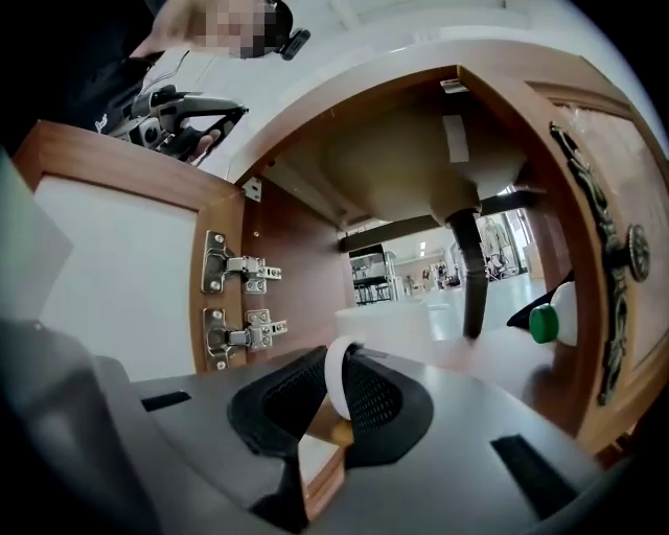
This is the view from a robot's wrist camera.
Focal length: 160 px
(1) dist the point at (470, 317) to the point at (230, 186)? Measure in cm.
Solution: 43.4 centimetres
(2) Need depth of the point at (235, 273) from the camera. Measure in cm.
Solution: 17.4 centimetres
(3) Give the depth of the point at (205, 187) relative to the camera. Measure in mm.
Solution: 148 millimetres
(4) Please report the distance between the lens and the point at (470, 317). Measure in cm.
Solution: 22.2 centimetres
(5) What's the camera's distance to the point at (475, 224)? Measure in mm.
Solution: 204 millimetres
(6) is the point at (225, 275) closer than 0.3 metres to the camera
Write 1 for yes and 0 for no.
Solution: 1
